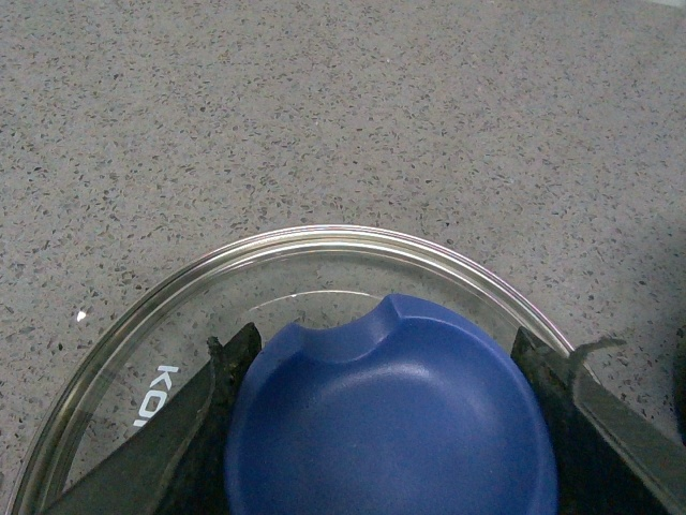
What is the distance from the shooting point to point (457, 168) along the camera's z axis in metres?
0.208

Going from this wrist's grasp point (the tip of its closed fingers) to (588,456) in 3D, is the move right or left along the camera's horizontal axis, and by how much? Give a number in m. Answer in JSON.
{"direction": "right", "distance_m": 0.031}

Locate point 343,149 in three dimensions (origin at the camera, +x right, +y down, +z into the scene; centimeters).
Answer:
(0.1, -5.5, 20.6)

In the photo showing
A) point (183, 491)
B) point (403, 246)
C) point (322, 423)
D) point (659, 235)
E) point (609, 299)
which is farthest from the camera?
point (659, 235)

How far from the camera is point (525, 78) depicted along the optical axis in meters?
0.254

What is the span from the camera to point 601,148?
0.230 metres

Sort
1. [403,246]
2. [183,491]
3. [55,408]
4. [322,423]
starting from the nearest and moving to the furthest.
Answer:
1. [183,491]
2. [322,423]
3. [55,408]
4. [403,246]

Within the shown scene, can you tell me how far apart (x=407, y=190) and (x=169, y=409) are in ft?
0.497

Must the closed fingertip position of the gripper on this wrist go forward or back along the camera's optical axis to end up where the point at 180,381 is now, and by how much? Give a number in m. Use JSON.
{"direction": "forward", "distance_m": 0.036}

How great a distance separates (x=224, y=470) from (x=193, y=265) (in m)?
0.083

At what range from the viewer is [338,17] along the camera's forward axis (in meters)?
0.261

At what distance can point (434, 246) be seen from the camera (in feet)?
0.515

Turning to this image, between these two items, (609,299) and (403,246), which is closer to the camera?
(403,246)

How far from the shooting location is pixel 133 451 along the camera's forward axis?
0.063 meters

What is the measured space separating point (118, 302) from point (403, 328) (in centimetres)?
11.6

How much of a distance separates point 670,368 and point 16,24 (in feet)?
1.156

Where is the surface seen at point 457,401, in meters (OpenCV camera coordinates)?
(0.023, 0.028, 0.086)

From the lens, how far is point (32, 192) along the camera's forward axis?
175mm

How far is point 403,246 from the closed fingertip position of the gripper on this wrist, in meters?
0.062

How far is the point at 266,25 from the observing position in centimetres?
24.9

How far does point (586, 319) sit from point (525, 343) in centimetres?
10.3

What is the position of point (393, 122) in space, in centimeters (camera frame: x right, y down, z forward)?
(2.7, -7.3, 21.9)

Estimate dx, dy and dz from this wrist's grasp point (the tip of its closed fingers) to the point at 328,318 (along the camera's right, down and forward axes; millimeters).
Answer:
(-15, 1, 57)

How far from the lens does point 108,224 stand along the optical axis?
171 mm

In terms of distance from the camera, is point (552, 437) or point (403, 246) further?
point (403, 246)

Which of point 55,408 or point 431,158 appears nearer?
point 55,408

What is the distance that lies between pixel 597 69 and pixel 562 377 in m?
0.267
